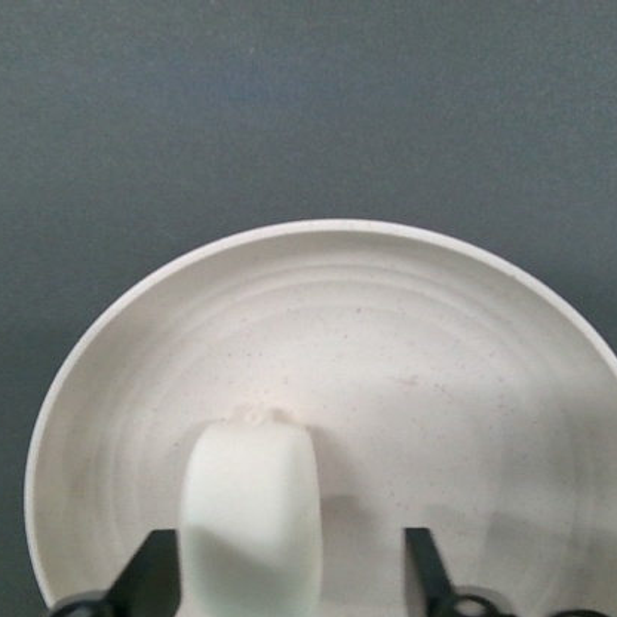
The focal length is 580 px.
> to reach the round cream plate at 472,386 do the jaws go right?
yes
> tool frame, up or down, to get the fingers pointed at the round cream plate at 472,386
It's up.
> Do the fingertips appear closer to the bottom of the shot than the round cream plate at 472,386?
Yes.
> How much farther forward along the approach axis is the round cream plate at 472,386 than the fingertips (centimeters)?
2.8 centimeters or so.
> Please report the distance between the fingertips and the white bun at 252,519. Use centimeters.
2.6 centimeters from the fingertips.
